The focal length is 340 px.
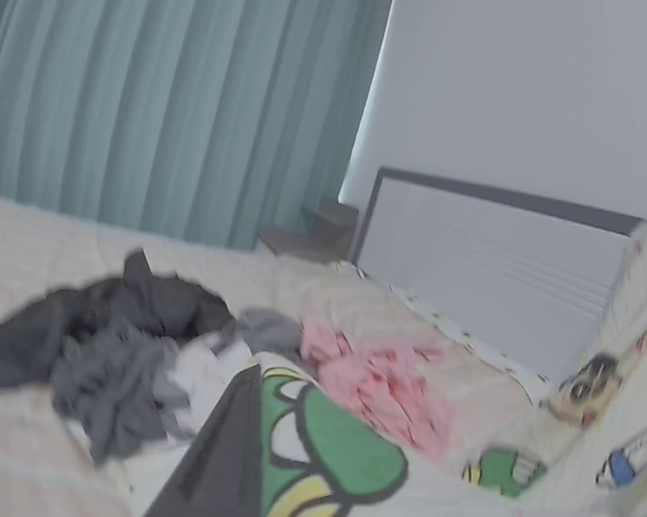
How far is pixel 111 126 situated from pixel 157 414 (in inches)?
48.03

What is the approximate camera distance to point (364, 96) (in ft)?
5.18

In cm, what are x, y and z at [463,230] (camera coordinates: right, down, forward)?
(42.0, -7.5, 100.3)

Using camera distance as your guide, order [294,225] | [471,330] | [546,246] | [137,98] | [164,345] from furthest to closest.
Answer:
[294,225], [137,98], [471,330], [546,246], [164,345]

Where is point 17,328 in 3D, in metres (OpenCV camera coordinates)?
(-0.444, 0.127, 0.386)

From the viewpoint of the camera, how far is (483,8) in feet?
3.19

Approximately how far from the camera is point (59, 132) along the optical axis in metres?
1.04

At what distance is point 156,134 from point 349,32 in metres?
1.05

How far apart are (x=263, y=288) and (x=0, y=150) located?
122.8 cm

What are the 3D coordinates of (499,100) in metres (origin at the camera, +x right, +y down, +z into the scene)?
(0.561, -0.462, 0.936)

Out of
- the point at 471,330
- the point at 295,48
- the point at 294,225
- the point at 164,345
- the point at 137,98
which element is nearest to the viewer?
the point at 164,345

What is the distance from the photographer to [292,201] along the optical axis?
5.464ft

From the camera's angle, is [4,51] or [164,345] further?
[4,51]

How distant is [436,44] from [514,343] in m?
1.12

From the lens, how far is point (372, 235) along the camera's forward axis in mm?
1395

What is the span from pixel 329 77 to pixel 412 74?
40.9cm

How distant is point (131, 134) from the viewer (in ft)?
3.86

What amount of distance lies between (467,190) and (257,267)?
0.70 meters

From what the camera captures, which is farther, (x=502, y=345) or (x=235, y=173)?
(x=235, y=173)

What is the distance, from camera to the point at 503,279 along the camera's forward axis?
0.86 metres

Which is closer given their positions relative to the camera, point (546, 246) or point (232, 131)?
point (546, 246)

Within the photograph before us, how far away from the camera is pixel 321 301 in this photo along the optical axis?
84.0cm

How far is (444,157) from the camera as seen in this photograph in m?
1.13
